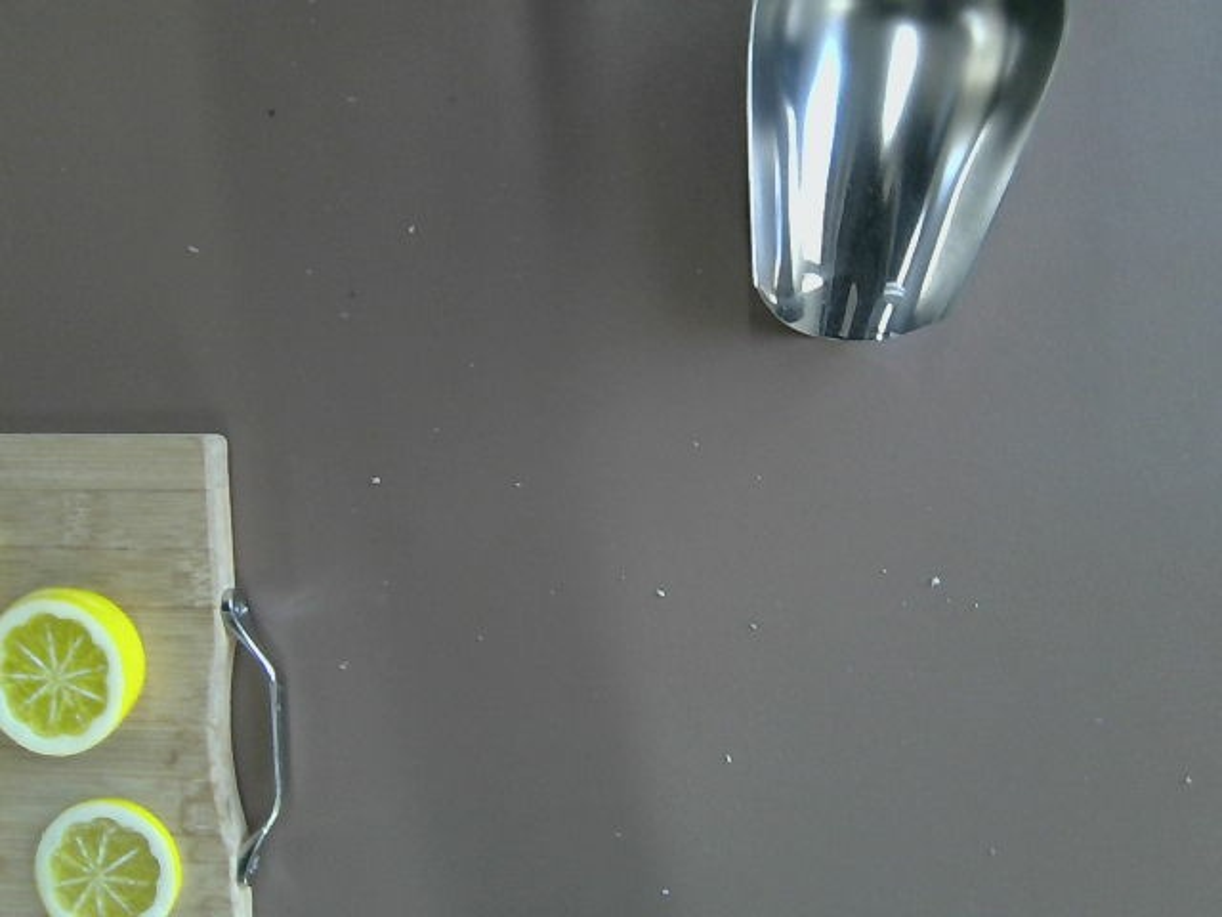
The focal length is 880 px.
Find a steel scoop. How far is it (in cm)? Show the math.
Position in the image: (888, 106)
Edges: (749, 170), (1012, 170)
Apparent span = 1012 - 749 = 263 px
Real span ≈ 8.7 cm
Distance = focal length × real span / apparent span = 880 × 8.7 / 263 = 29.1 cm
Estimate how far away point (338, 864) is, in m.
0.356
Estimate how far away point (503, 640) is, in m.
0.344
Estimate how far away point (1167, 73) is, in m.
0.308
